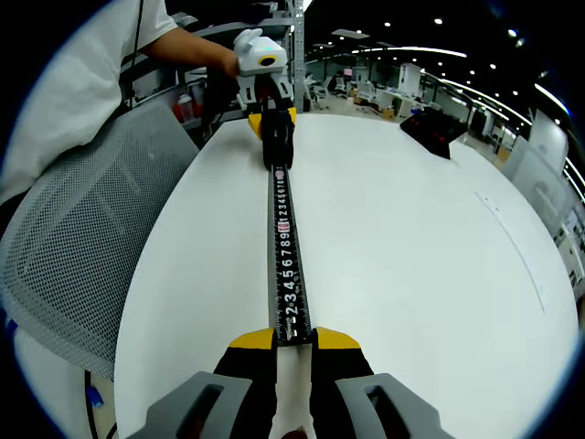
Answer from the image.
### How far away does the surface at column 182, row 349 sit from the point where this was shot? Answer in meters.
Approximately 0.109 m.

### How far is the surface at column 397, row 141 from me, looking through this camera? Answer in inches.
Approximately 16.3 in.

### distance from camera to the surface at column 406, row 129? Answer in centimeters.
Approximately 49.5 cm.

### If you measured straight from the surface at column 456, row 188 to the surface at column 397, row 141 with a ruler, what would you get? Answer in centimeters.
Approximately 21.0 cm.

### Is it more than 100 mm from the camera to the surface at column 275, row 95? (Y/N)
Y.

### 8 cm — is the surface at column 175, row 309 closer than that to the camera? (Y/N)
N.

